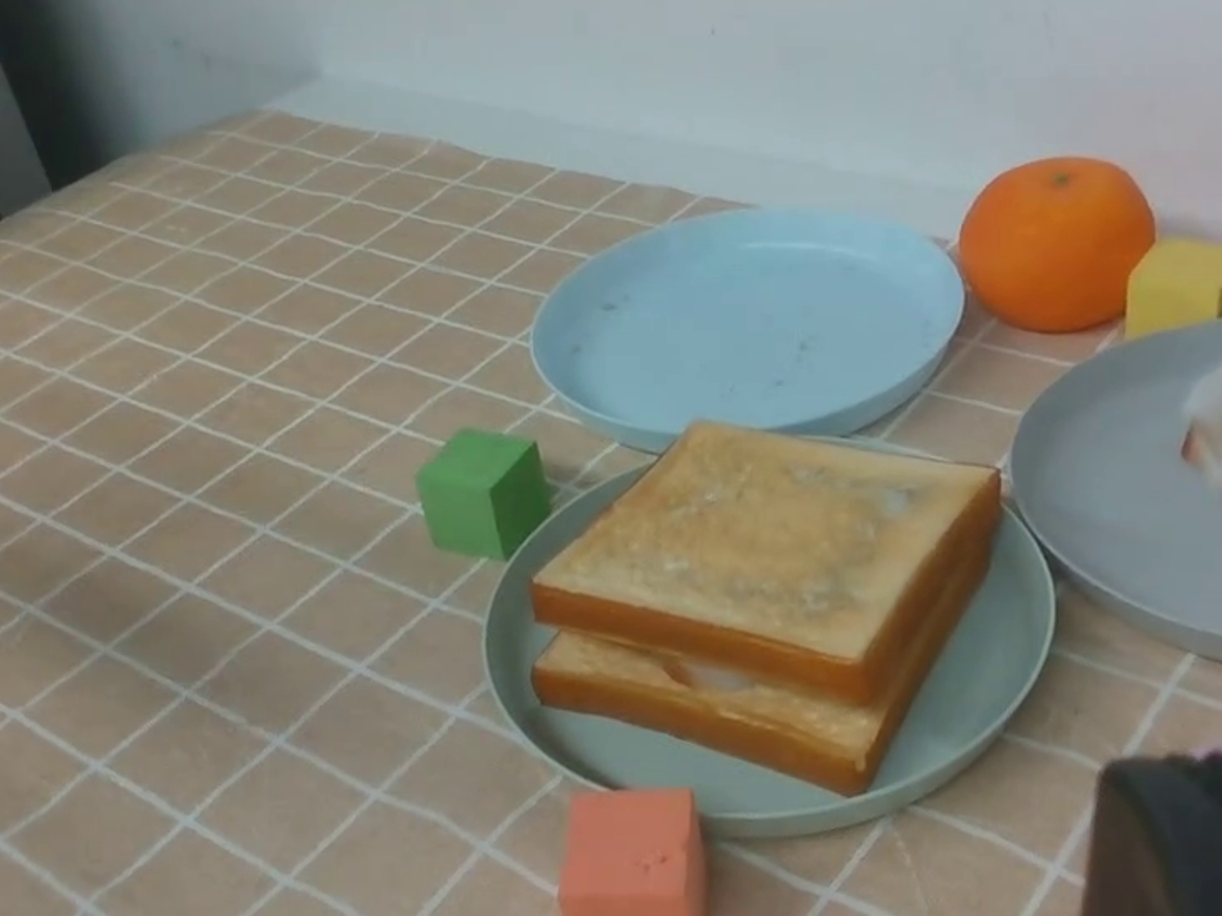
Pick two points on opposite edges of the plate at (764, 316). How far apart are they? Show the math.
Real size ≈ 18.5 cm
Edges: (532, 346), (962, 307)
Apparent size = √((962 − 532)² + (346 − 307)²) = 432 px
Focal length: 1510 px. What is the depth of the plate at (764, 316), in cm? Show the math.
Distance = focal length × real size / apparent size = 1510 × 18.5 / 432 = 64.7 cm
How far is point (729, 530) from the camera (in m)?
0.493
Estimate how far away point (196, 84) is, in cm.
111.9
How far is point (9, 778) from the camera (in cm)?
52.2
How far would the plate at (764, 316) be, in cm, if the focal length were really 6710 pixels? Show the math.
Distance = focal length × real size / apparent size = 6710 × 18.5 / 432 = 287.3 cm
